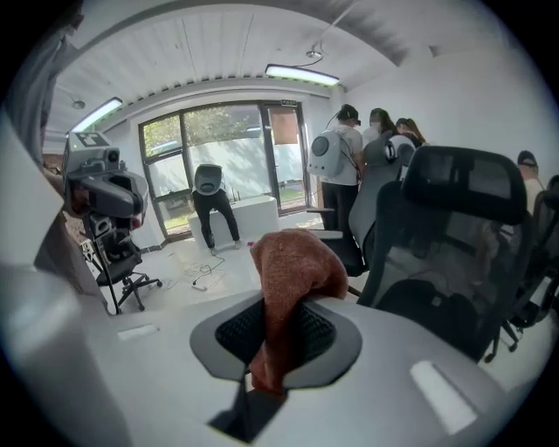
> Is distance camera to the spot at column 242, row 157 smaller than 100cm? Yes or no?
No.
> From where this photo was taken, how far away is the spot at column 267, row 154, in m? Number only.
2.623
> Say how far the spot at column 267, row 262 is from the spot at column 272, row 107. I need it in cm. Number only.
339.9
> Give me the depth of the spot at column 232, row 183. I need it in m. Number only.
2.539
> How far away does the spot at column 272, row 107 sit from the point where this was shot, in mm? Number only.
2319
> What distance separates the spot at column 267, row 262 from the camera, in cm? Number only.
9.6
